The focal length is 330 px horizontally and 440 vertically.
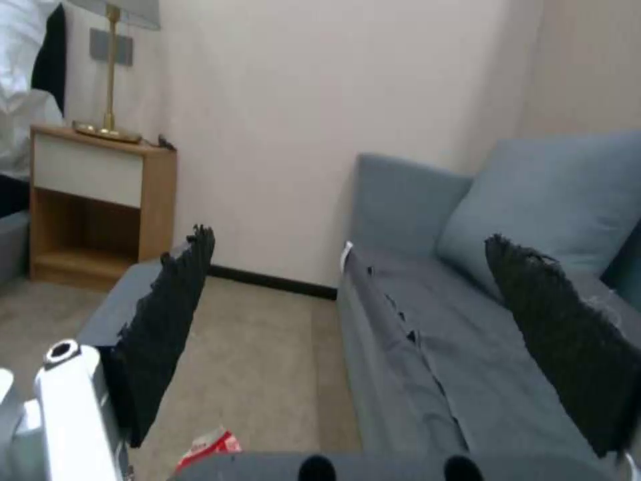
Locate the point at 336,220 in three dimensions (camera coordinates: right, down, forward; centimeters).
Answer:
(7.8, -8.0, 160.8)

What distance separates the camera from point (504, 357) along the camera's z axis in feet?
2.133

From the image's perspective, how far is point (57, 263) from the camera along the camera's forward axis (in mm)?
1228

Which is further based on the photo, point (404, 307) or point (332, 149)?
point (332, 149)

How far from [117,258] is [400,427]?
132.9 centimetres

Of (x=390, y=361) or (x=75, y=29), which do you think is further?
(x=75, y=29)

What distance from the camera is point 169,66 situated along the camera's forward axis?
146.1cm

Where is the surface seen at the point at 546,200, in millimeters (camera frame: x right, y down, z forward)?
(661, -90, 945)

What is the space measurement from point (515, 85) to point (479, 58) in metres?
0.206

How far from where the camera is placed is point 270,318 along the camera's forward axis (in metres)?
1.365

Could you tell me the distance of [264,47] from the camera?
146.7 cm

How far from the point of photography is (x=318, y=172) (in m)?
1.568

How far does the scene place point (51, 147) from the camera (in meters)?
1.149

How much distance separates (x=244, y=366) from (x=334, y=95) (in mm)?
987

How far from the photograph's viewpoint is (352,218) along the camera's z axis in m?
1.459

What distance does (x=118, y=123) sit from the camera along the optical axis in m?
1.486

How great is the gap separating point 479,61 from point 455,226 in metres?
0.664

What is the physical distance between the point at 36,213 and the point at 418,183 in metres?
1.506

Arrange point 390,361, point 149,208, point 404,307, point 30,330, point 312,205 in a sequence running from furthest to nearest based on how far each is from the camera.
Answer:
point 312,205, point 149,208, point 30,330, point 404,307, point 390,361

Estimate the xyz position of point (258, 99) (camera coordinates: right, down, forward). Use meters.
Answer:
(-0.290, -0.496, 1.502)

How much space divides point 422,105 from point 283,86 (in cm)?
66.3

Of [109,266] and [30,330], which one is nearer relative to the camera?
[30,330]

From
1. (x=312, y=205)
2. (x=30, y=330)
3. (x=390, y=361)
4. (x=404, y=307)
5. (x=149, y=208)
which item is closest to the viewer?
(x=390, y=361)
